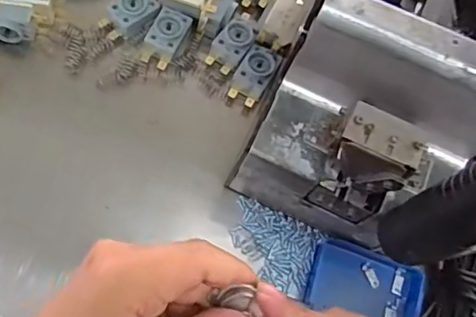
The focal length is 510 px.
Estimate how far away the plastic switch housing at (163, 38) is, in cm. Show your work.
Endpoints: (176, 10), (147, 62)
Real span: about 4.7 cm
Span in pixels = sqrt((176 - 147)^2 + (62 - 10)^2) = 60 px
Distance = focal length * real span / span in pixels = 510 * 4.7 / 60 = 40.0 cm
